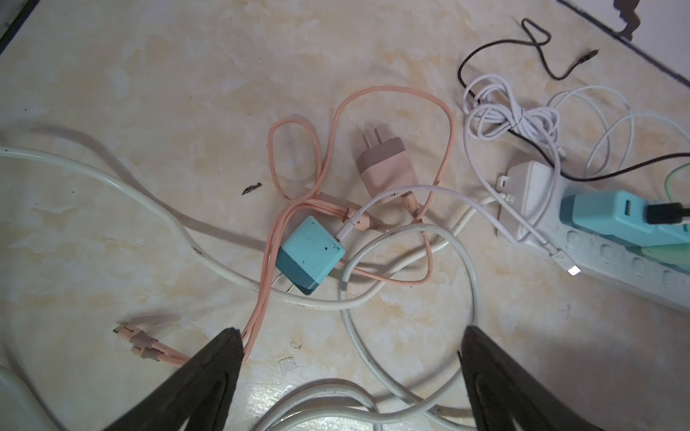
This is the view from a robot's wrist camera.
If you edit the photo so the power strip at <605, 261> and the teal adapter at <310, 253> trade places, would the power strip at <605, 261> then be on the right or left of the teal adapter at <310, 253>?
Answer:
Left.
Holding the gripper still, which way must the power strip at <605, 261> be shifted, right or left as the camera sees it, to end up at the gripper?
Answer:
Left.
